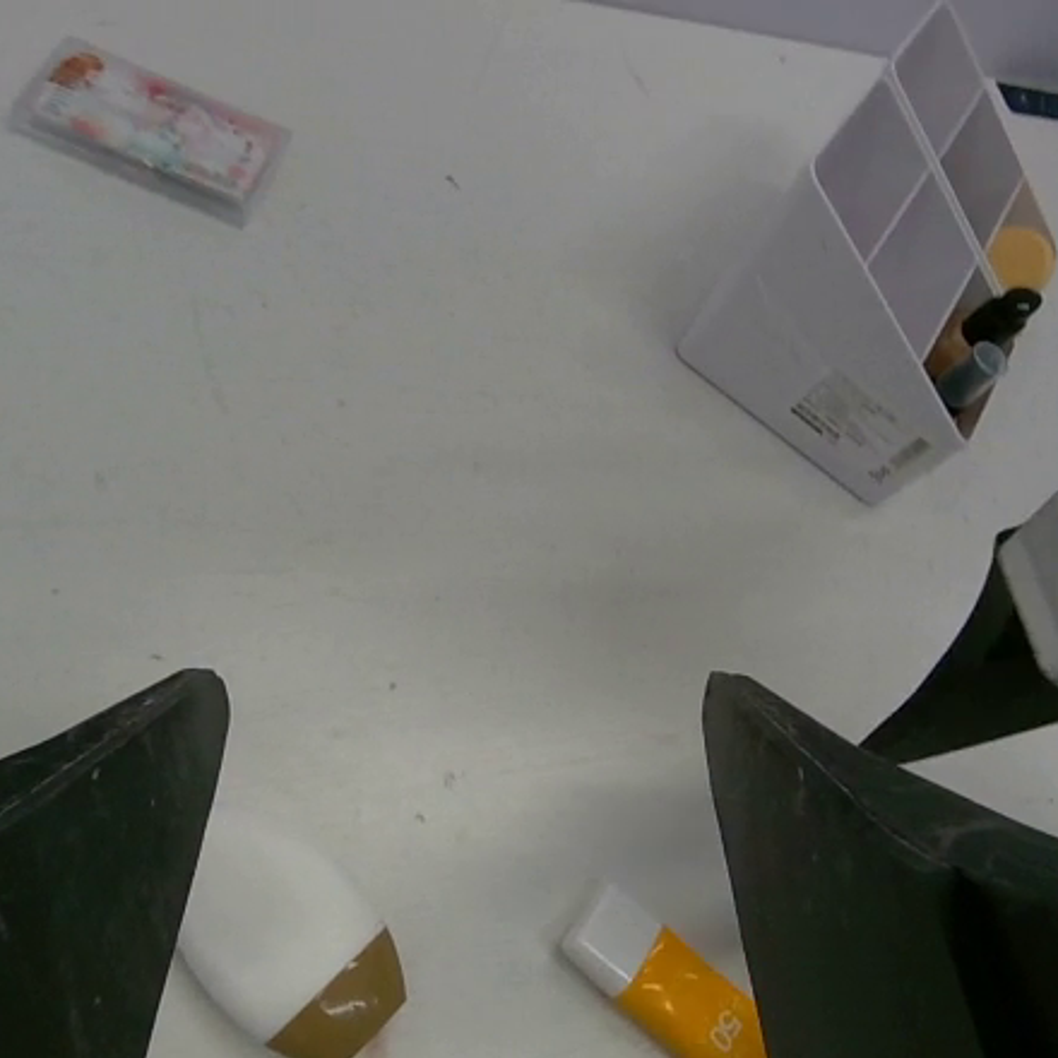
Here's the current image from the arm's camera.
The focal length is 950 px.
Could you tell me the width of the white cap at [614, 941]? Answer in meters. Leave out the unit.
0.028

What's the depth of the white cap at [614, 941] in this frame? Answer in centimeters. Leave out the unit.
36.3

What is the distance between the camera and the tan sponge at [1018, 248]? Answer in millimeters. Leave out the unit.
504

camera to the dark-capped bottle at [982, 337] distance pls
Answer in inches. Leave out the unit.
18.7

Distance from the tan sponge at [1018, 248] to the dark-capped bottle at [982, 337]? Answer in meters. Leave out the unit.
0.073

